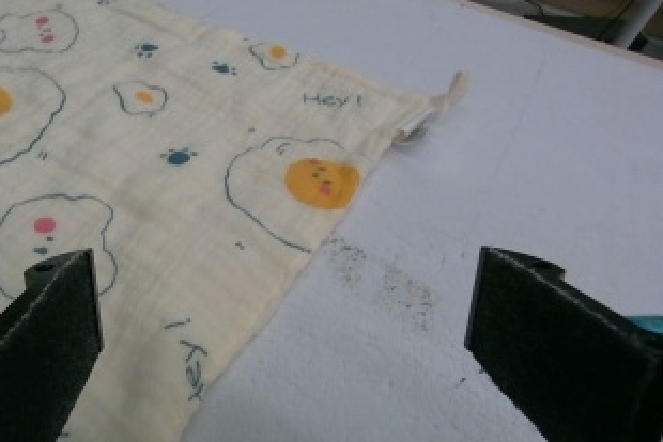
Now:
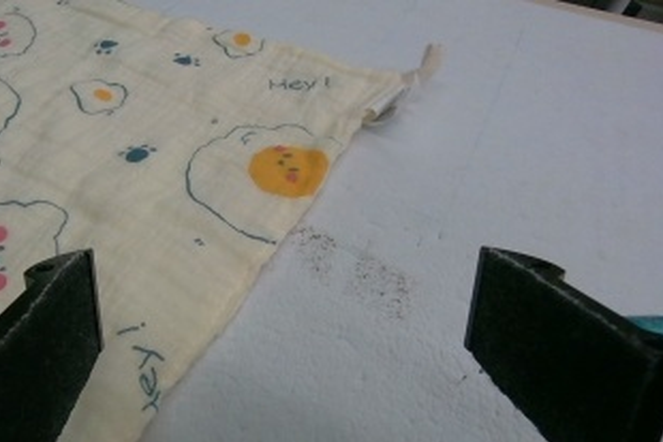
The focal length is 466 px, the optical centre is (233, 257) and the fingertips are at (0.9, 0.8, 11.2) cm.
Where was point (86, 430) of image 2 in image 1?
[139, 416]
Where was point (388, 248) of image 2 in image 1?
[414, 264]
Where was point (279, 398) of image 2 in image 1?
[312, 397]
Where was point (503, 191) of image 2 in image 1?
[522, 216]
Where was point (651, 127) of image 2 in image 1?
[658, 162]
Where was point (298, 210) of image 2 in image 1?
[331, 221]
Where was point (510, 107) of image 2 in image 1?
[530, 136]
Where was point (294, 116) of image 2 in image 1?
[328, 130]
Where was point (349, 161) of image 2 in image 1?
[379, 178]
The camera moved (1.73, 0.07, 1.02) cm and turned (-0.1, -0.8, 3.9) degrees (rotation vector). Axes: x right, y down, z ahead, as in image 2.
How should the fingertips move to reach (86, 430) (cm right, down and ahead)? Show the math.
Same point in image 1: (139, 416)
Lens distortion: small
Without the rotation = (139, 416) rotated by (0.1, 0.8, -3.9) degrees = (157, 420)
Parallax in x = 157 - 86 = 71 px
Pixels from centre = 157 - 233 = -76 px
Depth = (focal length * move right - pixels from centre * move ahead) / parallax = (466 * 1.73 - (-76) * 1.02) / 71 = (806.18 - (-77.52)) / 71 = 883.7 / 71 = 12.4 cm
Right of the camera = (x - centre x) * depth / focal length = (86 - 233) * 12.4 / 466 = -3.9 cm
Down from the camera = (y - centre y) * depth / focal length = (430 - 257) * 12.4 / 466 = 4.6 cm
Offset = (right, down, depth) - fingertips = (-3.9, 4.6, 12.4) - (0.9, 0.8, 11.2) = (-4.8, 3.8, 1.2) cm
Is that point where the fingertips would close? no
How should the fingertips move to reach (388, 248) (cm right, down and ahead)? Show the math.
Same point in image 1: (414, 264)
Lens distortion: small
Without the rotation = (414, 264) rotated by (0.1, 0.8, -3.9) degrees = (422, 251)
Parallax in x = 422 - 388 = 34 px
Pixels from centre = 422 - 233 = 189 px
Depth = (focal length * move right - pixels from centre * move ahead) / parallax = (466 * 1.73 - 189 * 1.02) / 34 = (806.18 - 192.78) / 34 = 613.4 / 34 = 18.0 cm
Right of the camera = (x - centre x) * depth / focal length = (388 - 233) * 18.0 / 466 = 6.0 cm
Down from the camera = (y - centre y) * depth / focal length = (248 - 257) * 18.0 / 466 = -0.3 cm
Offset = (right, down, depth) - fingertips = (6.0, -0.3, 18.0) - (0.9, 0.8, 11.2) = (5.1, -1.1, 6.8) cm
Is that point where the fingertips would close? no
